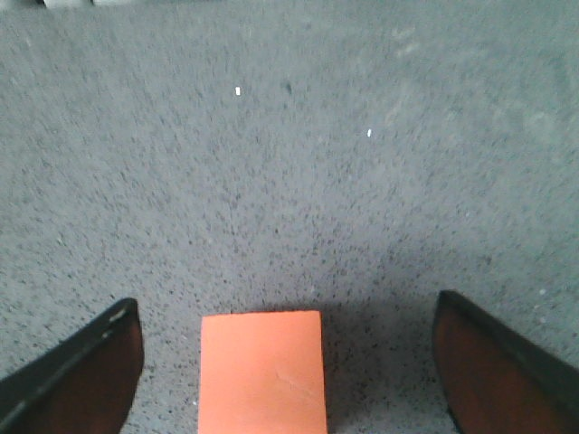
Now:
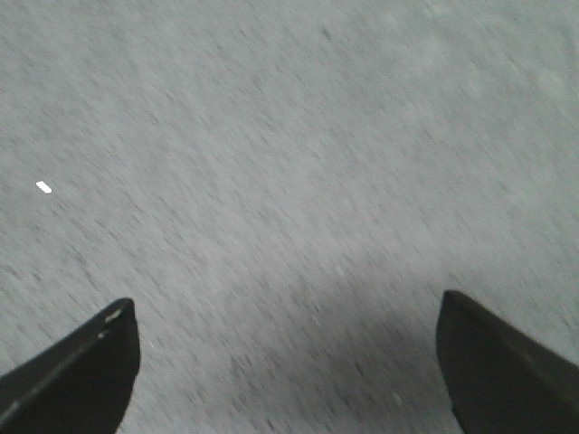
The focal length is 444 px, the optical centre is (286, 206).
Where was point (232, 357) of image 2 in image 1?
out of view
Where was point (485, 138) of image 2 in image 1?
[461, 196]
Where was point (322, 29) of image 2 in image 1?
[283, 81]
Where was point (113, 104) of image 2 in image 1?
[60, 185]
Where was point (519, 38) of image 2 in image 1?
[502, 73]
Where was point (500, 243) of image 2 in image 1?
hidden
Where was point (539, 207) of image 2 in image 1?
[523, 276]
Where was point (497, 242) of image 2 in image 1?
hidden
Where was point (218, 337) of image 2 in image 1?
out of view
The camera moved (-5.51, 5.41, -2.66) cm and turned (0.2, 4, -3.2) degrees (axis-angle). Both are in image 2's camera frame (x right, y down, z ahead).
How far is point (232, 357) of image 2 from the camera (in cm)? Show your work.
Same point in image 1: out of view, so can't triangulate
Estimated depth ≈ 26.5 cm
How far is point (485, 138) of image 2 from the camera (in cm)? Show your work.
Same point in image 1: (461, 196)
Lens distortion: small
With the camera's turn undone = (461, 196) rotated by (-0.2, -4, 3.2) degrees = (426, 206)
Parallax in y = 206 - 138 = 68 px
Pixels from centre = 206 - 206 = 0 px
Depth = (focal length × move down - pixels from centre × move ahead) / parallax = (444 × 5.41 - 0 × (-2.66)) / 68 = (2402.04 - 0) / 68 = 2402.04 / 68 = 35.3 cm
